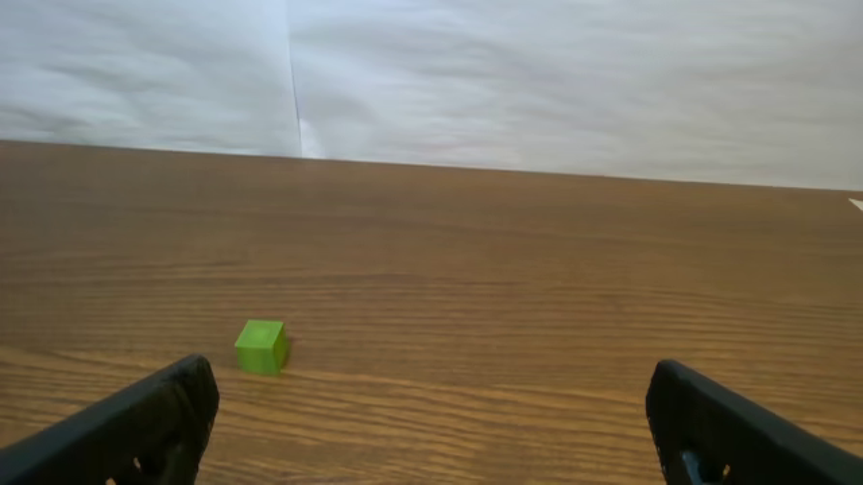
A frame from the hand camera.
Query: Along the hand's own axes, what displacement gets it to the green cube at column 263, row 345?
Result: 117 mm left, 129 mm down, 159 mm forward
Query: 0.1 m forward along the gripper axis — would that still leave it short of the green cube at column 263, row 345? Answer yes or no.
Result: yes
